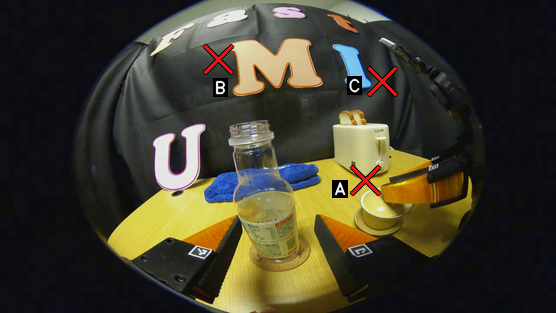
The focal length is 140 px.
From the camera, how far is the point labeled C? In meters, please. about 0.430m
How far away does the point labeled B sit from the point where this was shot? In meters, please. about 0.373m
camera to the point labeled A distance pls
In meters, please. about 0.322m
